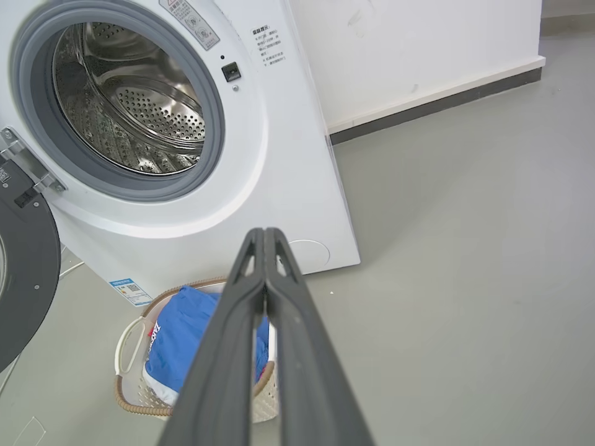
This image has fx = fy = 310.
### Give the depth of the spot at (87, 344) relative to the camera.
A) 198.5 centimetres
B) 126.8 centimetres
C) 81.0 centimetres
C)

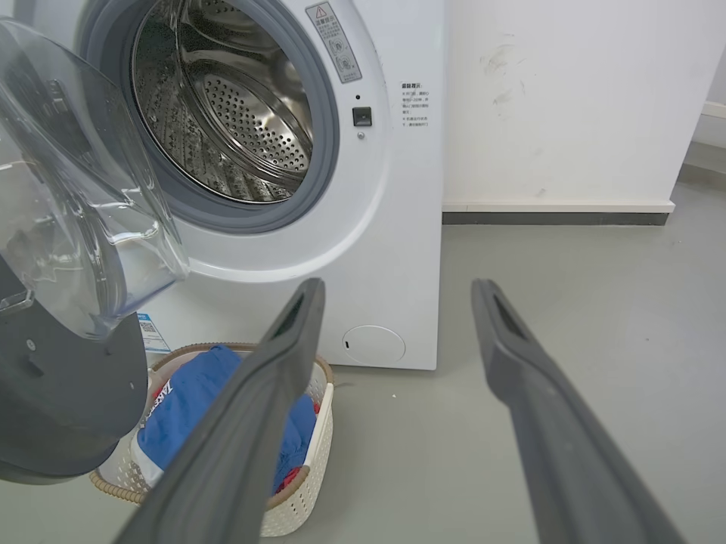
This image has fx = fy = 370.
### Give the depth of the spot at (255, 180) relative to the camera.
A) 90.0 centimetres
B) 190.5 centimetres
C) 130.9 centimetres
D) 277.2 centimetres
A)

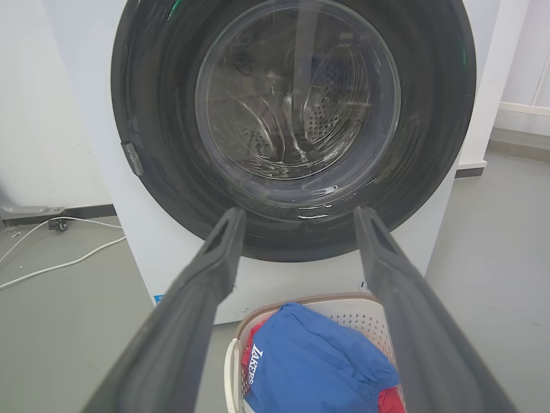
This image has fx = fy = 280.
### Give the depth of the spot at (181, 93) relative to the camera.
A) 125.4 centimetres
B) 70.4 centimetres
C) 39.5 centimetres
C)

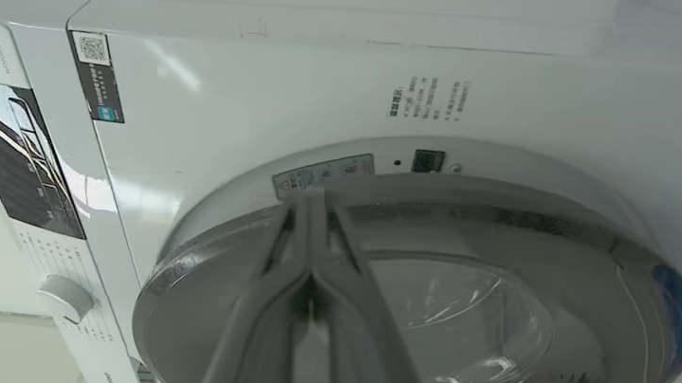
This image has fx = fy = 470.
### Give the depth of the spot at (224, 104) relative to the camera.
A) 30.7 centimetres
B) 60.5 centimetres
A)

